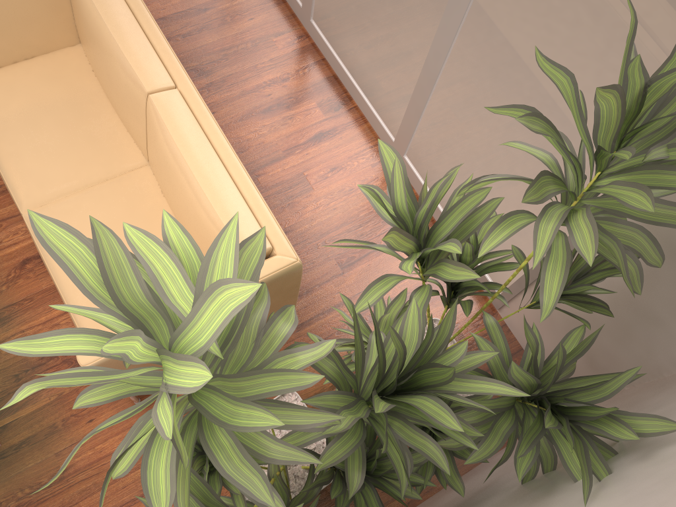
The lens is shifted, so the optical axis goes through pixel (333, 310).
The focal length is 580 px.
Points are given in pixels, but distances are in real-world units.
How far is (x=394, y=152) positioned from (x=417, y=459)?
1.04 meters

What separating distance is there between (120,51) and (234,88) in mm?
1064

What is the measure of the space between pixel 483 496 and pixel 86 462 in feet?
5.67

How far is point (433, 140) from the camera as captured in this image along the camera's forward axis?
9.45ft

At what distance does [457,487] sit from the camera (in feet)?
6.52

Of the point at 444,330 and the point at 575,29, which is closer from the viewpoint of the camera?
the point at 444,330

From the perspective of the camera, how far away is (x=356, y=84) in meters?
3.29

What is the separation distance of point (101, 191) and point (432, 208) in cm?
162

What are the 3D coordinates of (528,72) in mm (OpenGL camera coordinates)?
(712, 867, -2130)

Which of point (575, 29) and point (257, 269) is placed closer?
point (257, 269)

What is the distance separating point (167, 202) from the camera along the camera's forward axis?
8.54 feet

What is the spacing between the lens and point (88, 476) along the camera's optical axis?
2595mm

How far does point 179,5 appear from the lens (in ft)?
11.4

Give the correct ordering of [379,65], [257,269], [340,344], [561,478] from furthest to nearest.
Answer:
[379,65] > [340,344] > [561,478] > [257,269]

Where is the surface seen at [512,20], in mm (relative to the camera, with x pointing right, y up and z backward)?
(640, 1033, -2081)

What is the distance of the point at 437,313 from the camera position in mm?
3063

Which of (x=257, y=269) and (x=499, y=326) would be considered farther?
(x=499, y=326)

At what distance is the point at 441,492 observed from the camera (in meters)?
2.72

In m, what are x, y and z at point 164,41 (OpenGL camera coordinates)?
(-0.70, 1.12, -2.42)

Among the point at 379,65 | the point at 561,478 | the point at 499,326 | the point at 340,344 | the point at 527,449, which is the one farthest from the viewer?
the point at 379,65

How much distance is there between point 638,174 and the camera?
138 centimetres

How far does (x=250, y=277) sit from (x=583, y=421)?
978mm

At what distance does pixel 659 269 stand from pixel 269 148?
2.07m
